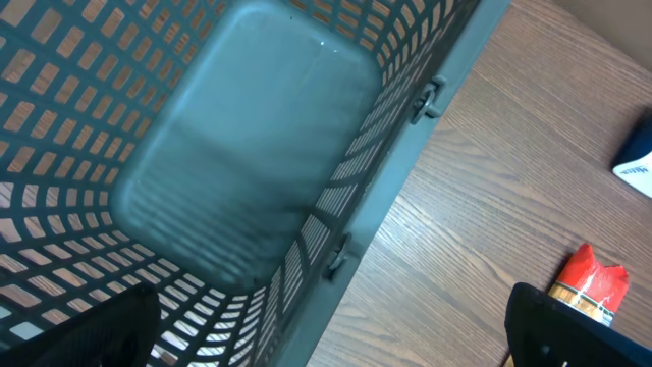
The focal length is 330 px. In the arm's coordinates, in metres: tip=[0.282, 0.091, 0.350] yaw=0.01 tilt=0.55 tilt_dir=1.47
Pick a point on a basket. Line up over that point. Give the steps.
Basket: pixel (211, 141)
Where the gripper would land: (313, 251)
Offset right in the picture ≈ -0.131 m
Offset up in the picture ≈ 0.118 m
Picture right, in the arm's axes = (cos(yaw), sin(yaw)) = (cos(0.01), sin(0.01)) = (1.000, 0.010)
Picture up, in the arm's axes = (-sin(yaw), cos(yaw)) = (-0.010, 1.000)
Move = offset right × picture right + offset up × picture up = -0.131 × (1.000, 0.010) + 0.118 × (-0.010, 1.000) = (-0.132, 0.117) m
Target = tip + move = (0.282, 0.091) + (-0.132, 0.117) = (0.150, 0.208) m
Length of the move = √((-0.132)² + 0.117²) = 0.176 m
Lined up before the move (within 0.02 m)? 0.176 ≥ 0.02, so no
